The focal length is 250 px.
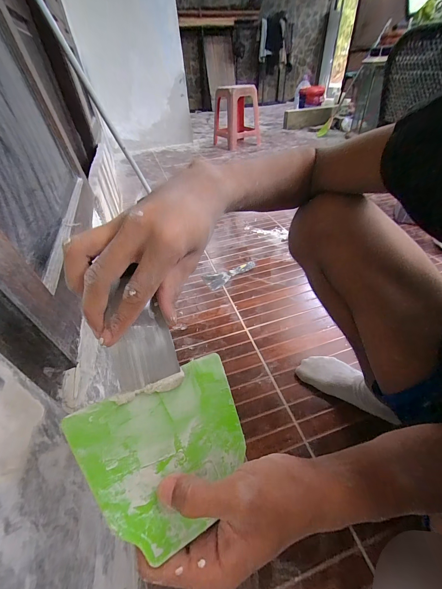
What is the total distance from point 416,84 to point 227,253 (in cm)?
229.3

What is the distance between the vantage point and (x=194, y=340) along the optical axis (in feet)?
2.374

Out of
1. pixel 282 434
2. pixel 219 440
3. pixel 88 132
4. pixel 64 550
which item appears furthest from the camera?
pixel 88 132

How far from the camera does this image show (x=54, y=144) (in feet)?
2.124

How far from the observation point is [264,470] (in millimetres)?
167

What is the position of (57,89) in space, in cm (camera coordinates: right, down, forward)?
(-84.6, -106.2, 129.0)

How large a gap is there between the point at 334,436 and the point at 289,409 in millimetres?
99

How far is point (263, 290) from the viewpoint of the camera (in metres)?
0.877

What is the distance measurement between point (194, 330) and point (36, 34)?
1.537m

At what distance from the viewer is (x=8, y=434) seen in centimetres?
21.4

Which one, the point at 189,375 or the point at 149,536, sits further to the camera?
the point at 189,375

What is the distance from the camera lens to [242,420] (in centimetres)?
54.7

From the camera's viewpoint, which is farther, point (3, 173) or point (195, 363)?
point (3, 173)

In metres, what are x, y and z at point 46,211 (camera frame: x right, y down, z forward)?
(-0.306, -0.146, 0.437)

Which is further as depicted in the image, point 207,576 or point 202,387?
point 202,387

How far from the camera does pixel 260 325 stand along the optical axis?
75.5 centimetres

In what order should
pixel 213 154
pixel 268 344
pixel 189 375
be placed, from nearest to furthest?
pixel 189 375 < pixel 268 344 < pixel 213 154

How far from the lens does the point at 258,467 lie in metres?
0.169

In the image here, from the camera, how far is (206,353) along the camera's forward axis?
0.696 meters

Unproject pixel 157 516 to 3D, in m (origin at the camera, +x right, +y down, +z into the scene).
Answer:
(-0.040, 0.141, 0.159)

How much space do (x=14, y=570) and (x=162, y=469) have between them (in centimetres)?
14.4

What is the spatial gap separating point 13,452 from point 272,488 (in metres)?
0.220

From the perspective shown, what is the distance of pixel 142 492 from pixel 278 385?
494 millimetres
